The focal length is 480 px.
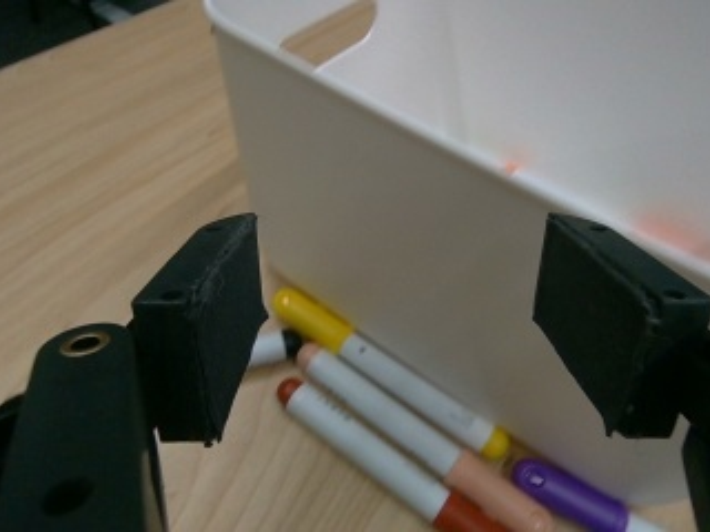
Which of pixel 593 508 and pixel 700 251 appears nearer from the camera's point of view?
pixel 593 508

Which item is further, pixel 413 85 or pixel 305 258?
pixel 413 85

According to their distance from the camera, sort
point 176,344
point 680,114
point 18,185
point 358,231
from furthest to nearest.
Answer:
point 18,185 > point 680,114 > point 358,231 > point 176,344

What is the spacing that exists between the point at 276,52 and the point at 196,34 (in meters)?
0.344

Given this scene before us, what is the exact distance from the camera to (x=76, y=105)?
14.44 inches

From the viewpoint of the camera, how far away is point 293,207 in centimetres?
20.4

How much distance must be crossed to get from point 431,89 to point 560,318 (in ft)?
0.828

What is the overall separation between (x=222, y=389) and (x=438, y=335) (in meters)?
0.126

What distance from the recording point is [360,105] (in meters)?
0.136

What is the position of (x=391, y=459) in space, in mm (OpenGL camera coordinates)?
(16, -84, -206)

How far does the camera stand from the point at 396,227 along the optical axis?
16.5 cm

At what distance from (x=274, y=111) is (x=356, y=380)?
12.6 centimetres

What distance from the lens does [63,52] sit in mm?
410

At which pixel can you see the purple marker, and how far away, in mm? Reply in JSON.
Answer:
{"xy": [562, 490], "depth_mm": 200}

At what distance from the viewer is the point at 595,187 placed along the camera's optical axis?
28.9 centimetres

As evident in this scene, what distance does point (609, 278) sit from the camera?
8.1cm

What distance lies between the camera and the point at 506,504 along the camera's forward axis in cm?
19.6

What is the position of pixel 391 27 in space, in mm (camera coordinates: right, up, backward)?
(21, 137, -276)

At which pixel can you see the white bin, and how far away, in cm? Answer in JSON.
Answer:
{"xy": [435, 222], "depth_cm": 15.1}

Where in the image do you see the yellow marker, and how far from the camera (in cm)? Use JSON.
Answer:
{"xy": [318, 322], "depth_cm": 24.5}
